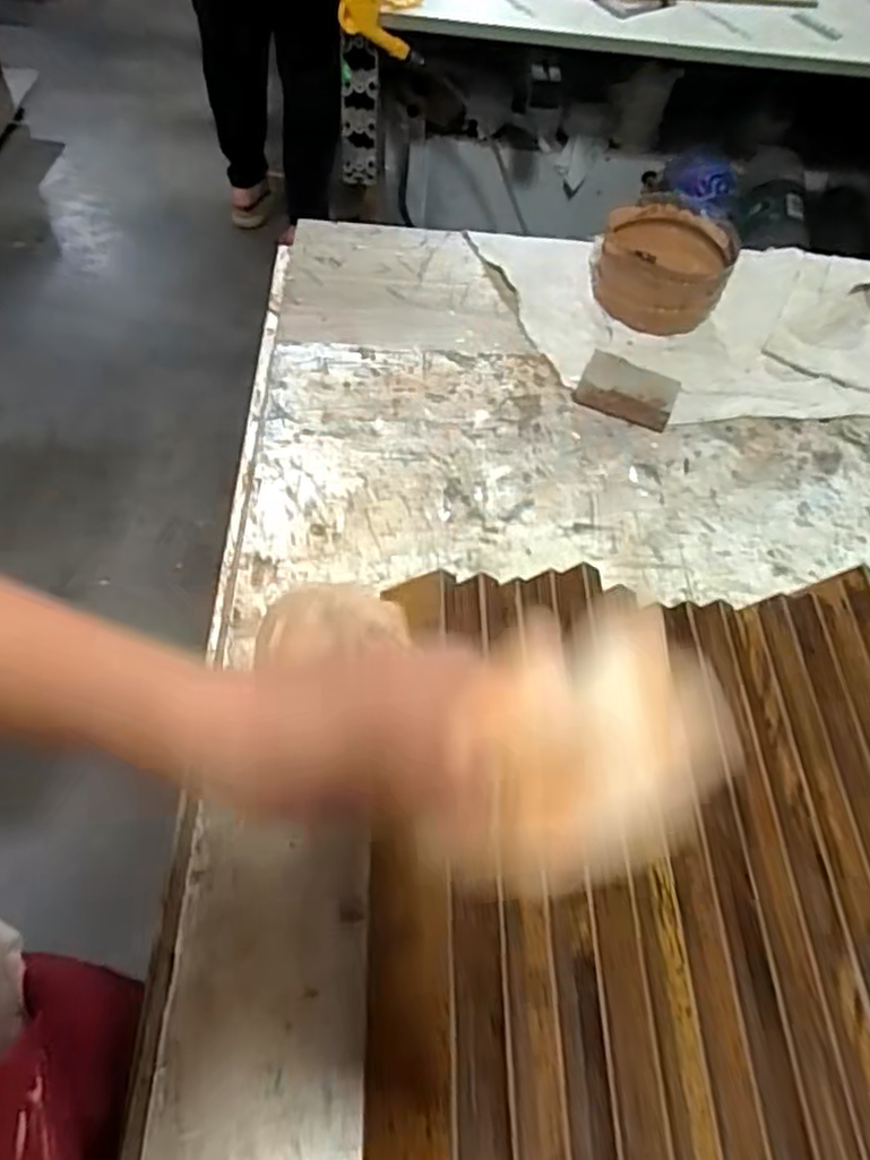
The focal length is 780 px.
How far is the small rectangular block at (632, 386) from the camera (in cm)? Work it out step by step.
Endpoints: (581, 374), (672, 409)
True span: about 7.1 cm
Span in the image = sqrt((672 - 581)^2 + (409 - 374)^2) = 97 px
Distance = focal length * true span / span in the image = 780 * 7.1 / 97 = 57.1 cm
